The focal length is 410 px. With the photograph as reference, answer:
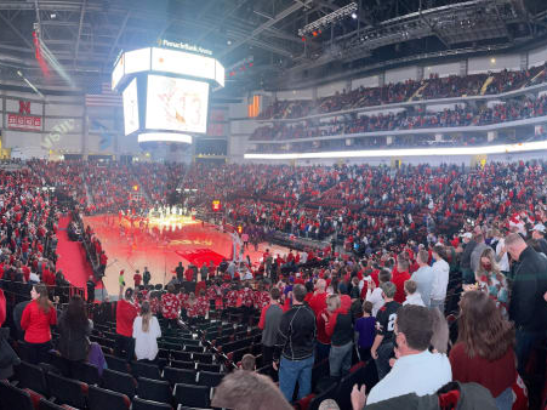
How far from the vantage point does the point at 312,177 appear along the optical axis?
3805 cm

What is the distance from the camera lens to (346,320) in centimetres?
535

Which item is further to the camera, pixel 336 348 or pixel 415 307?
pixel 336 348

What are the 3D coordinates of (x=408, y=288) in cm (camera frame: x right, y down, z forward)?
(166, 102, 507)

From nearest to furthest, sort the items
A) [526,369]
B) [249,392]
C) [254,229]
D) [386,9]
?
[249,392], [526,369], [254,229], [386,9]

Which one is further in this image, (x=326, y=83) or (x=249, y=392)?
(x=326, y=83)

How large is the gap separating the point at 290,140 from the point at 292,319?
152ft

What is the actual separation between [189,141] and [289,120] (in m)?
25.4

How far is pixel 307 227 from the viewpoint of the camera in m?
26.1

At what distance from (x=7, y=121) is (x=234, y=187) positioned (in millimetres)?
30401

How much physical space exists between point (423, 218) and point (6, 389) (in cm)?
2215

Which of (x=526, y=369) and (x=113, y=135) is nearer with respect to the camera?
(x=526, y=369)

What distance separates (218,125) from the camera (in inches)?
2322

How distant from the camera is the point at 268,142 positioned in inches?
2118

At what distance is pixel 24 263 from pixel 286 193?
79.6 feet

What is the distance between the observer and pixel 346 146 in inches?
1749

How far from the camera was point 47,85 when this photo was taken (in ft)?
164

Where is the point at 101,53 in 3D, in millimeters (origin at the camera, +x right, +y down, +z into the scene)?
(-17742, -15552, 41720)

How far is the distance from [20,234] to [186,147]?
54.7ft

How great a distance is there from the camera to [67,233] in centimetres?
2445

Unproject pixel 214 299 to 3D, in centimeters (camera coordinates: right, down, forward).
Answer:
(-190, 299, 1297)

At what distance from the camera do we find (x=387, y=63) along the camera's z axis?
41.6 metres

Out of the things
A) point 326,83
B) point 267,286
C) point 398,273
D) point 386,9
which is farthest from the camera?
point 326,83
